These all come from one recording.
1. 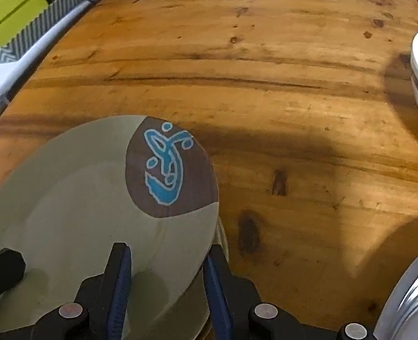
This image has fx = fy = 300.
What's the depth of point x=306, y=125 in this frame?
about 0.210 meters
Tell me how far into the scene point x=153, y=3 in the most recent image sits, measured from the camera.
about 0.378 meters
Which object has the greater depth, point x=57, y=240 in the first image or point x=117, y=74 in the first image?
point x=117, y=74 in the first image
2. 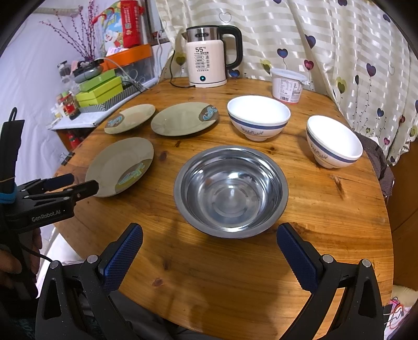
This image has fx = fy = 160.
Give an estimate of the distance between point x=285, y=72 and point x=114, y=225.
about 0.556 meters
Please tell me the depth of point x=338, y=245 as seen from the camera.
about 0.142 meters
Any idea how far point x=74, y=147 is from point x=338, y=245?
about 1.328 meters
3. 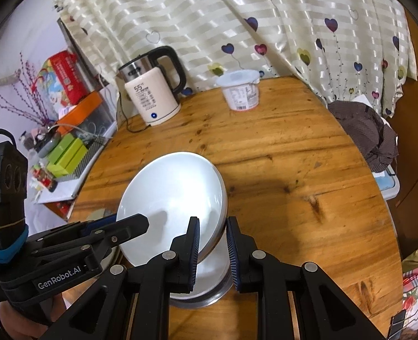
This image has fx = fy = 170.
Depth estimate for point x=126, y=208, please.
about 0.160 meters
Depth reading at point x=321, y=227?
about 0.186 meters
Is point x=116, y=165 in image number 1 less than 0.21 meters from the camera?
yes
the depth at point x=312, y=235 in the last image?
about 0.185 meters
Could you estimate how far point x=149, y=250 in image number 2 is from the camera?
about 0.170 meters
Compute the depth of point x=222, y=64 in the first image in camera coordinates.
about 0.266 meters
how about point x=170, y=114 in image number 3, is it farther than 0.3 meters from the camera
yes
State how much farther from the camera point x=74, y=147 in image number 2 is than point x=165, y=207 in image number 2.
about 0.608 meters
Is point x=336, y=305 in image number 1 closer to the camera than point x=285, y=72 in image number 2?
yes
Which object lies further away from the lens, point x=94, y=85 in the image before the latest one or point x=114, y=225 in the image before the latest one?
point x=94, y=85 in the image before the latest one
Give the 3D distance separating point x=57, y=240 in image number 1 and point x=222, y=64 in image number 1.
about 0.204 meters
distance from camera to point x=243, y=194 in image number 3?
about 0.266 meters
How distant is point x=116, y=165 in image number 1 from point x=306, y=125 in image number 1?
about 0.135 meters
